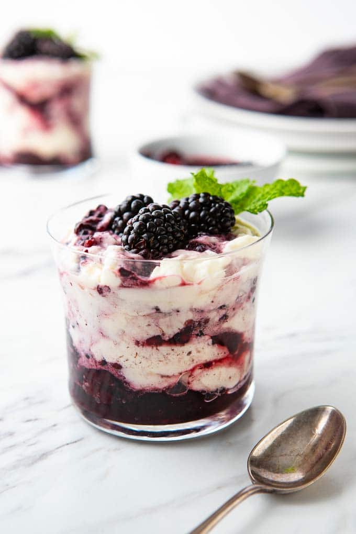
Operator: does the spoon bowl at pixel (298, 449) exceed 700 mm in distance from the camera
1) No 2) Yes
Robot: 1
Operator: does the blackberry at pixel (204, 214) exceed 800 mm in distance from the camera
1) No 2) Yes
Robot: 1
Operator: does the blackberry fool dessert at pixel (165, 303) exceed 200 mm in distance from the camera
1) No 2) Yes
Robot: 2
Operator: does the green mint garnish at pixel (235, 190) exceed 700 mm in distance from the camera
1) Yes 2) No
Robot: 2
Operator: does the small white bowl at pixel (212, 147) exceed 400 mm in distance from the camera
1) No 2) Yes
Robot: 2
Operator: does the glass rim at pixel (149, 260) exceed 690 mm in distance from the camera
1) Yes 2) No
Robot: 2
